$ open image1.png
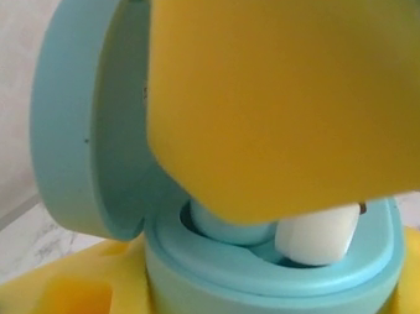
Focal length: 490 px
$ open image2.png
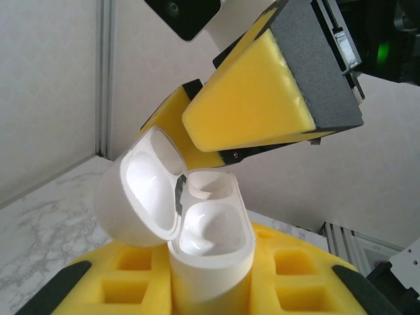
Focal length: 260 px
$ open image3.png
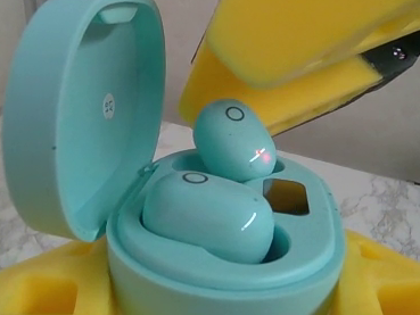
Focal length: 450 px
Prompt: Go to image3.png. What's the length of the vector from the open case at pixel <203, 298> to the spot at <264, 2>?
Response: The vector from the open case at pixel <203, 298> to the spot at <264, 2> has a length of 4.7cm.

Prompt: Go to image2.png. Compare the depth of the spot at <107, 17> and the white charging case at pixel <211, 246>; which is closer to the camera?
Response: Between the spot at <107, 17> and the white charging case at pixel <211, 246>, the one closer to the camera is the white charging case at pixel <211, 246>.

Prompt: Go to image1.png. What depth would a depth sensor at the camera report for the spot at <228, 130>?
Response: From the lens, the spot at <228, 130> is about 4.6cm away.

